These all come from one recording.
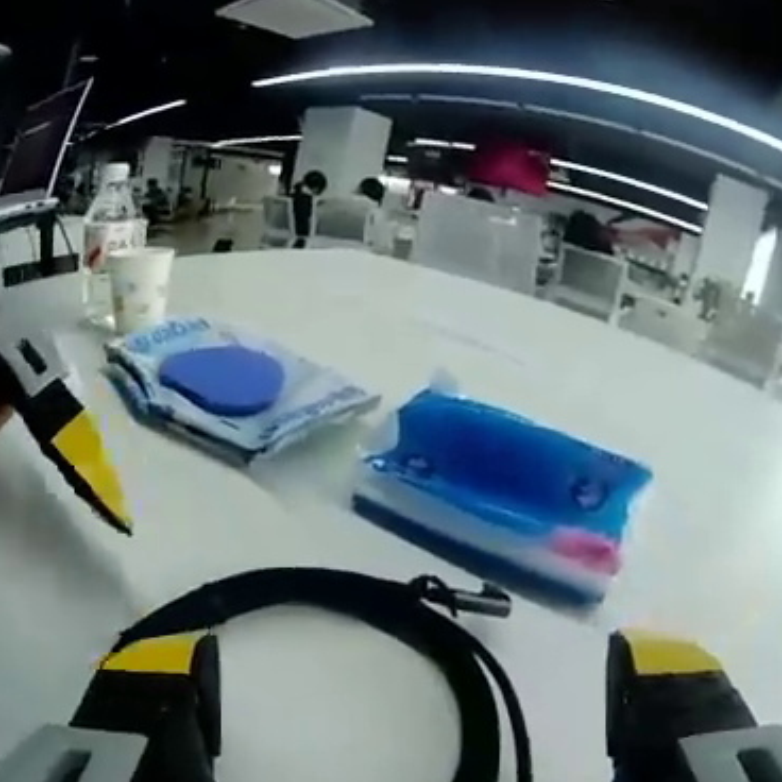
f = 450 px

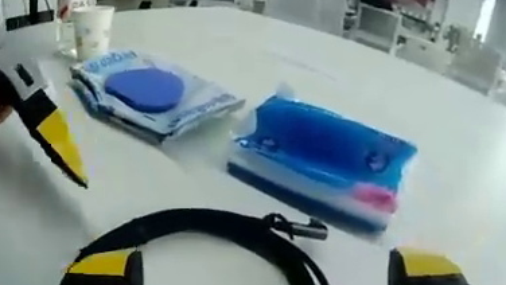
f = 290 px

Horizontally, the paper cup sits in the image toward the left.
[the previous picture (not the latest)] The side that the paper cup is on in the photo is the left.
